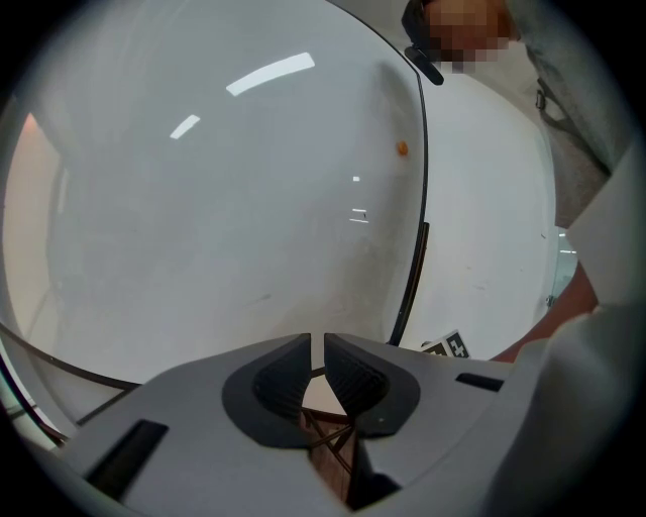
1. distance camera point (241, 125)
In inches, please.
4.7 inches
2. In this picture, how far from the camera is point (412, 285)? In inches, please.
13.2 inches
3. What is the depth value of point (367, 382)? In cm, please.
6.3 centimetres
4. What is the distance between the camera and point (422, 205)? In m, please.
0.314 metres
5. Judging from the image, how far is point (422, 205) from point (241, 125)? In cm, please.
37.9 centimetres
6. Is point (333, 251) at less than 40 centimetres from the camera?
yes
